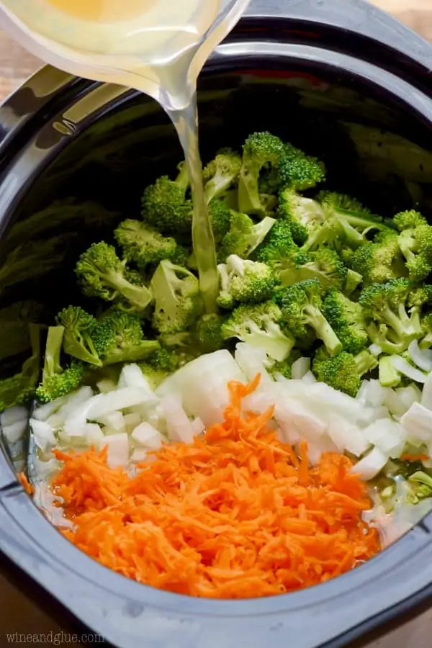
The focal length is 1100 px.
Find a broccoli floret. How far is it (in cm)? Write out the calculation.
Pixel: (253, 168)
Opposite edges: (245, 212), (266, 132)
Size in pixels = √((266 − 245)² + (212 − 132)²) = 83 px
True size ≈ 4.7 cm
Depth = focal length × true size / size in pixels = 1100 × 4.7 / 83 = 62.3 cm
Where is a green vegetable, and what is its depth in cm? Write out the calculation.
Pixel: (308, 314)
Opposite edges: (291, 286), (334, 355)
Size in pixels = √((334 − 291)² + (355 − 286)²) = 81 px
True size ≈ 4.4 cm
Depth = focal length × true size / size in pixels = 1100 × 4.4 / 81 = 59.8 cm
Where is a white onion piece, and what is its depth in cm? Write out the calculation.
Pixel: (204, 385)
Opposite edges: (160, 396), (237, 364)
Size in pixels = √((237 − 160)² + (396 − 364)²) = 83 px
True size ≈ 4.4 cm
Depth = focal length × true size / size in pixels = 1100 × 4.4 / 83 = 58.3 cm
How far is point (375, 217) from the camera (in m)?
0.631
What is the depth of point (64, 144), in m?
0.567
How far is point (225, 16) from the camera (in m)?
0.544
